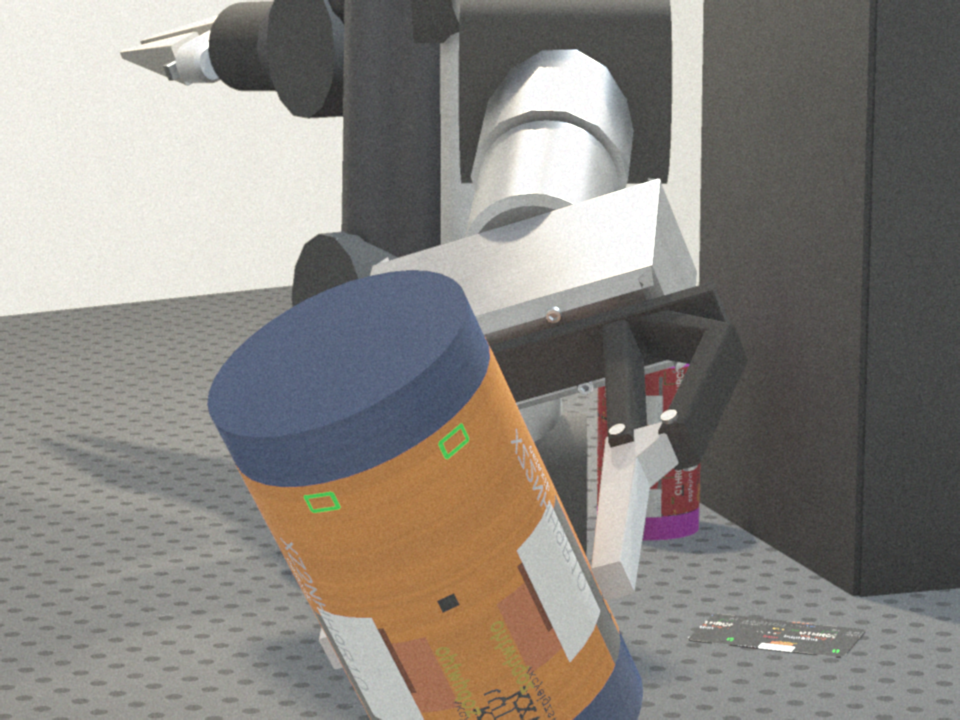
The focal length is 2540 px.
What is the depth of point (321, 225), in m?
4.121
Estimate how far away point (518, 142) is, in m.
0.841
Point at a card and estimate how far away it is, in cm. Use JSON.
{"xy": [777, 635], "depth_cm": 137.1}
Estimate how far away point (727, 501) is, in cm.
162.0
